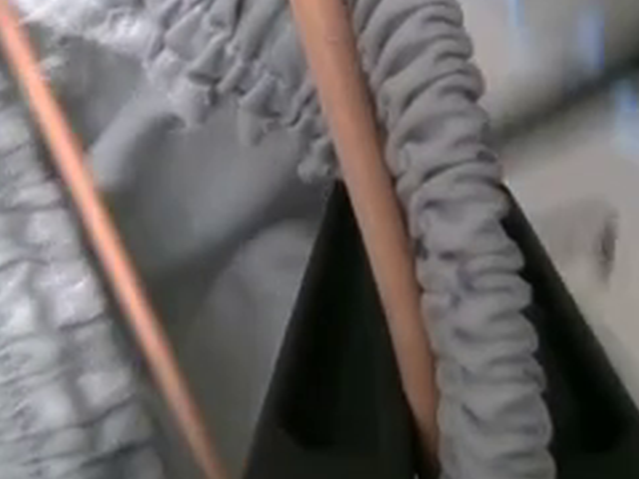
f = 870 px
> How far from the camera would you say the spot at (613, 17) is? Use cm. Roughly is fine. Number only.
130
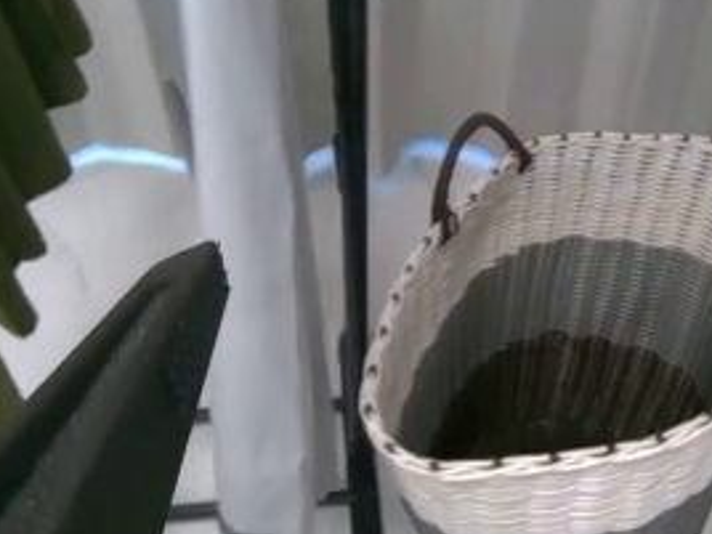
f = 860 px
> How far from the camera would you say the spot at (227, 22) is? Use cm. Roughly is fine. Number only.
45
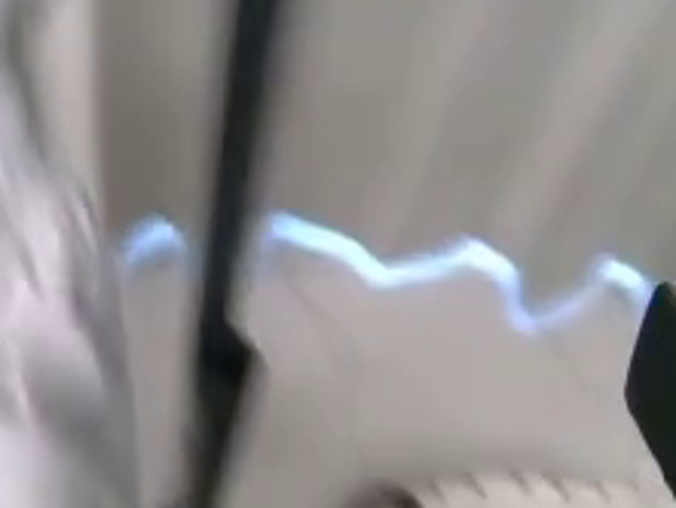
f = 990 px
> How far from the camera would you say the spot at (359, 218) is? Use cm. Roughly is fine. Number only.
135
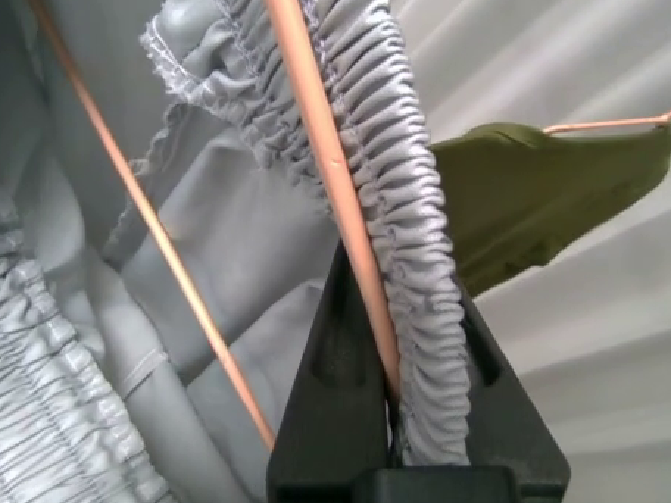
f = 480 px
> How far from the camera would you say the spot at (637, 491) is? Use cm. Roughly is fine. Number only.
92
